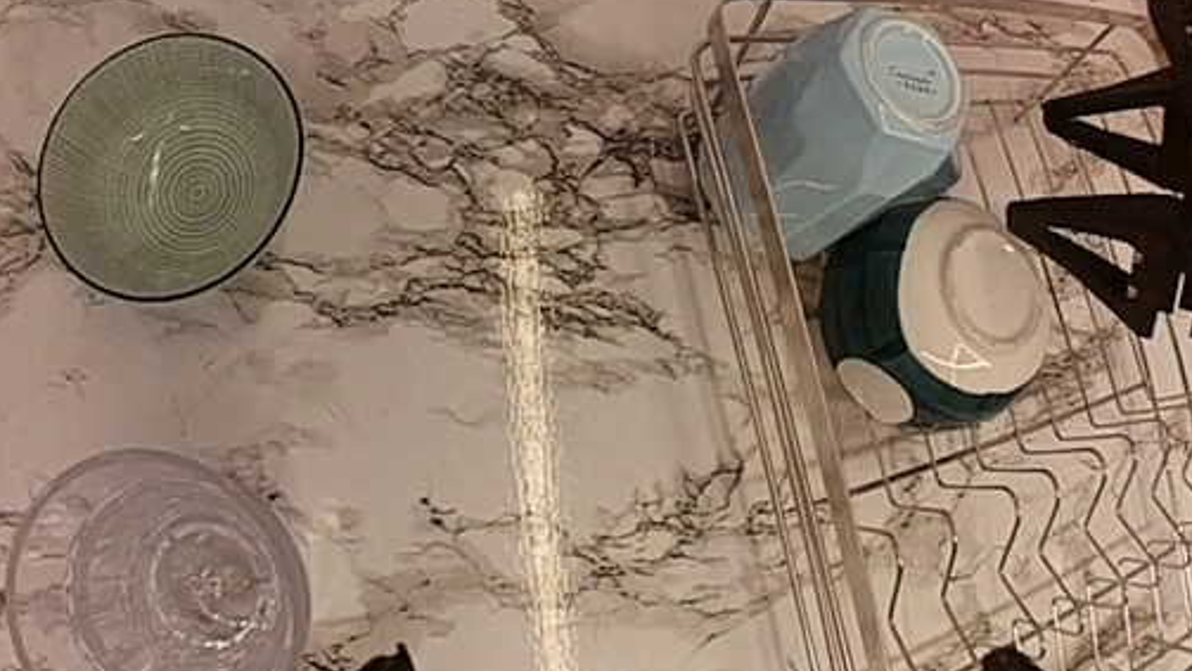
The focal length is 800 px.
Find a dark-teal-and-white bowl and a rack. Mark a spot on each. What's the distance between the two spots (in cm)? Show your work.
Dark-teal-and-white bowl: at (934, 299), depth ~ 32.6 cm
Rack: at (1112, 529), depth ~ 43.9 cm
Offset in the image plane ~ 22.0 cm
Depth offset = 43.9 - 32.6 = 11.3 cm
Distance = sqrt(offset in the image plane**2 + depth offset**2) = sqrt(22.0**2 + 11.3**2) = 24.7 cm
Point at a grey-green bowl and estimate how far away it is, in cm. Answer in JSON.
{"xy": [176, 145], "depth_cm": 29.6}
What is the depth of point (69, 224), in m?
0.247
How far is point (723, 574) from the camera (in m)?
0.352
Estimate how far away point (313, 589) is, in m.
0.291
